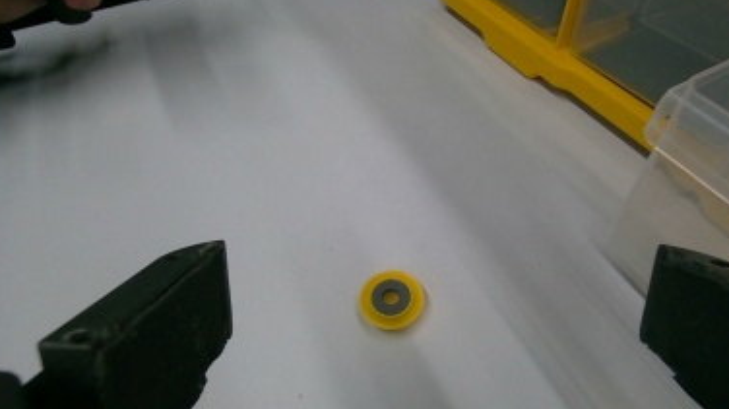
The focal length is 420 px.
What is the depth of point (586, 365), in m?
0.175
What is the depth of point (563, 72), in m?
0.262
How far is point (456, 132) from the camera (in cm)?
26.3
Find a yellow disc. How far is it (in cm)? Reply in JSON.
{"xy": [392, 297], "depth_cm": 19.8}
